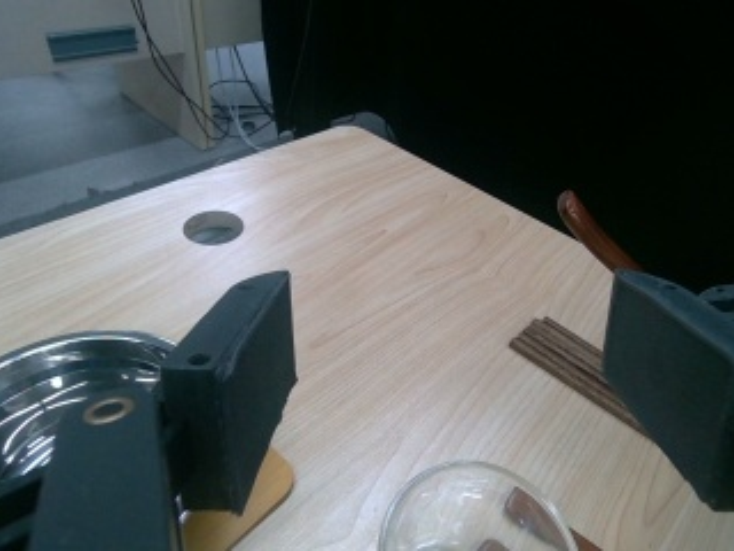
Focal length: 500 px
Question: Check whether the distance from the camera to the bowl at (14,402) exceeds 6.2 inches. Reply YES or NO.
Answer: YES

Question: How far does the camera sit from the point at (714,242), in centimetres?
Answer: Close to 94.7 centimetres.

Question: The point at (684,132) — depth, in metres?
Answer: 0.917 metres.

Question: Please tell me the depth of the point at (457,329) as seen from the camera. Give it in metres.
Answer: The depth is 0.370 metres.

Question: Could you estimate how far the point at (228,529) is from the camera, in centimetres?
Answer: Roughly 24.9 centimetres.

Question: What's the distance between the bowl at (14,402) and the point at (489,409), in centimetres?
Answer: Close to 26.3 centimetres.

